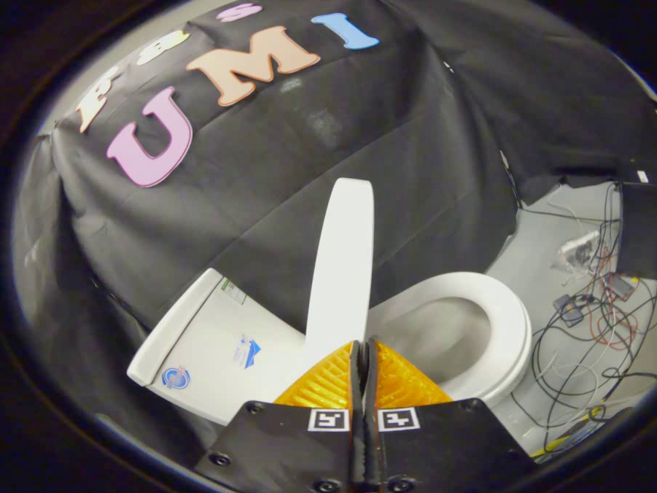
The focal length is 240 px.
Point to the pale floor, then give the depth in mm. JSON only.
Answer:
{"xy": [537, 262], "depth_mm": 628}

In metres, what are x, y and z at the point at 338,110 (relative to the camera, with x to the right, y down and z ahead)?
(0.013, -0.477, 0.621)

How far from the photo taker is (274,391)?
35.1 cm

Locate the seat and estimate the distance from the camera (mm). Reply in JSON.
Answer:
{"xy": [503, 329], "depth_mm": 248}

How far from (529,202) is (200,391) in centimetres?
143.7

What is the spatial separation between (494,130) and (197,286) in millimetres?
1269

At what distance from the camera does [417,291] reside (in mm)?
435

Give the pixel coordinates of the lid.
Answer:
(341, 262)

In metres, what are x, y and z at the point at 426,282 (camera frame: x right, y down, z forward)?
(0.189, 0.081, 0.433)

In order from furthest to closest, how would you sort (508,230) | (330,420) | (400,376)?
(508,230) → (400,376) → (330,420)

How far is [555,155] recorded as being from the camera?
64.3 centimetres

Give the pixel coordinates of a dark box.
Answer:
(646, 226)

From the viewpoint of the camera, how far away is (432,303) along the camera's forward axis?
40.8 centimetres

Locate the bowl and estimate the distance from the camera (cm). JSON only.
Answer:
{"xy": [434, 337], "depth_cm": 41.5}

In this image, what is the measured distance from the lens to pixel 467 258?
2.635ft

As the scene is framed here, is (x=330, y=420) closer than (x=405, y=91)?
Yes

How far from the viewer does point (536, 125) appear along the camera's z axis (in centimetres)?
61.6

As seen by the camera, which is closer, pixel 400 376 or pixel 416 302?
pixel 400 376

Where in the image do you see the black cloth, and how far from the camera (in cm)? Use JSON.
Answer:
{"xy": [361, 161], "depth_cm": 68.2}

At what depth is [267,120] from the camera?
585mm

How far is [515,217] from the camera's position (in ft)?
2.707

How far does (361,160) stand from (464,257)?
560 millimetres

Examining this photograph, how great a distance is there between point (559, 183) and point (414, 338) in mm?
1160
